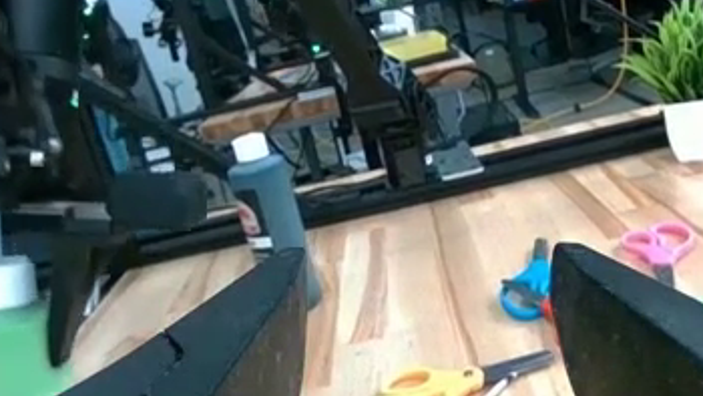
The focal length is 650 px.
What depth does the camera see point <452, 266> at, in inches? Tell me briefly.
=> Relative to the camera, point <452, 266> sits at a depth of 23.3 inches.
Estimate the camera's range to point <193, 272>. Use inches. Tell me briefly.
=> In camera coordinates, point <193, 272> has a depth of 29.2 inches.
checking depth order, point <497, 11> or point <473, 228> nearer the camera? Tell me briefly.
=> From the camera's viewpoint, the closer of point <497, 11> and point <473, 228> is point <473, 228>.
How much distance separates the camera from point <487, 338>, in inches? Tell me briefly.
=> The depth of point <487, 338> is 18.4 inches.
